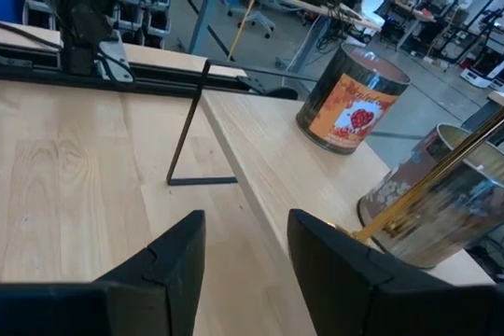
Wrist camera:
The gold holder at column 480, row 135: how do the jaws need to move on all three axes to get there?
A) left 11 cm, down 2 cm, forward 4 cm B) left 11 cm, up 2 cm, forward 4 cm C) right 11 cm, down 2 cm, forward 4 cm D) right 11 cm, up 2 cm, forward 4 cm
D
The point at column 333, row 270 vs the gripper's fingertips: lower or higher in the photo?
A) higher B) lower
B
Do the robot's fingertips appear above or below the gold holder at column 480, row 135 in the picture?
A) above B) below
B
